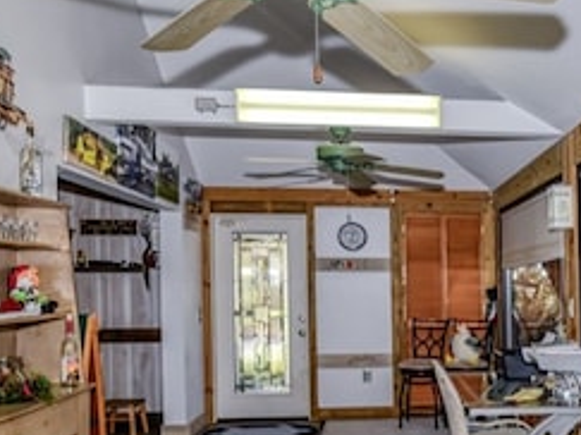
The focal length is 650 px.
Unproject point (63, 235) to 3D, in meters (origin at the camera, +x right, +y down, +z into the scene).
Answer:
(-1.06, 0.12, 3.66)

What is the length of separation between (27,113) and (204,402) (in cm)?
401

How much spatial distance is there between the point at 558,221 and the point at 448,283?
3082 millimetres

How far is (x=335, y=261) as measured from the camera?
7.22 m

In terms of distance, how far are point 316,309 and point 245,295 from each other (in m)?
0.81

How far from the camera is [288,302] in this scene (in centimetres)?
732

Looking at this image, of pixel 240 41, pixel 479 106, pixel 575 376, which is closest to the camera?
pixel 575 376

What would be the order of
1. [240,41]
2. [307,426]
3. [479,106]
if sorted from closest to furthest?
[479,106]
[240,41]
[307,426]

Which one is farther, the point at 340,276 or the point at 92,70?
the point at 340,276

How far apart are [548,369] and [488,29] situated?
1896 millimetres

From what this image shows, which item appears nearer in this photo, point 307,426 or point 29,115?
point 29,115

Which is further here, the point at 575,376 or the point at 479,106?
the point at 479,106

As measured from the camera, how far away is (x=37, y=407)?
2990 mm

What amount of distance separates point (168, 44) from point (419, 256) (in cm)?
503

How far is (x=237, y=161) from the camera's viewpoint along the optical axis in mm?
7161

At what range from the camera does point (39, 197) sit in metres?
3.60

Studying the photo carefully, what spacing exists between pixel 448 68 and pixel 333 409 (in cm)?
406

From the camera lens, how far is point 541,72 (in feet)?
11.9

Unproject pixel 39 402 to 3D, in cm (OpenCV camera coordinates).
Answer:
(-102, 81, 308)

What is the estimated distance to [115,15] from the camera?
4.92m

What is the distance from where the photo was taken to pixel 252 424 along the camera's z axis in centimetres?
690

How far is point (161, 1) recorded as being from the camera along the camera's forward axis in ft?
17.1

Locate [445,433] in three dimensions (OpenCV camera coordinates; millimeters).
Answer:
(1473, 2072, 5906)
